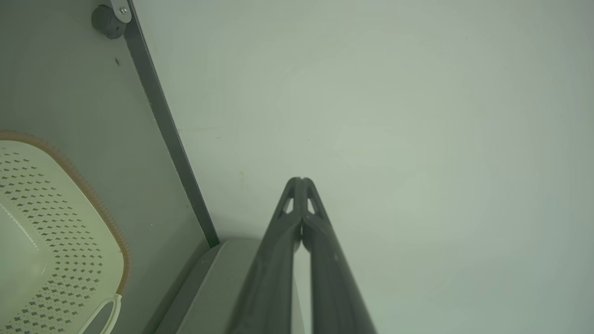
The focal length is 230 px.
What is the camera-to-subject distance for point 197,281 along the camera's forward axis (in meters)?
0.678

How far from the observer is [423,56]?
18.95 inches

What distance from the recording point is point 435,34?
0.457m

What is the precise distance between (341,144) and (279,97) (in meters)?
0.204

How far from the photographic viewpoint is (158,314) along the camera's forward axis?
0.616 meters

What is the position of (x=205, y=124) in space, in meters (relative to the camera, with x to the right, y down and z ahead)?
(-0.259, -0.146, 0.623)

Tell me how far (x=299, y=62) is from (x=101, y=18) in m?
0.439

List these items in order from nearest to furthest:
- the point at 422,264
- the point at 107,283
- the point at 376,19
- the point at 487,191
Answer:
the point at 107,283
the point at 376,19
the point at 487,191
the point at 422,264

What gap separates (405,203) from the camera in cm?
66.3

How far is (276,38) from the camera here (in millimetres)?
502

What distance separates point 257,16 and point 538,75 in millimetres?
621

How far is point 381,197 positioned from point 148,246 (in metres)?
0.673

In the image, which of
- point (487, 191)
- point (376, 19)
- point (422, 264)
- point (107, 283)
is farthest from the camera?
point (422, 264)

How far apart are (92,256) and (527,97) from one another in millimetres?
930

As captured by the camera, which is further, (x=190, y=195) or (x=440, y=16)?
(x=190, y=195)

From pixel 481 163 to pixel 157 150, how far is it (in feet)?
2.917

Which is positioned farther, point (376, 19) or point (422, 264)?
point (422, 264)

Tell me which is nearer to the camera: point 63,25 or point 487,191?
point 63,25

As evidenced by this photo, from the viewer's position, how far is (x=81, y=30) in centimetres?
43.5

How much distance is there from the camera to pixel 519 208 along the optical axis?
0.608m

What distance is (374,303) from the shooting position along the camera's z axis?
2.968 feet

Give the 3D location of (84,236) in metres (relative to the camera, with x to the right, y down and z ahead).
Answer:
(-0.355, 0.099, 0.353)

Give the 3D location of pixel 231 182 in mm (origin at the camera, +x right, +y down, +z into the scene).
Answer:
(-212, 17, 709)
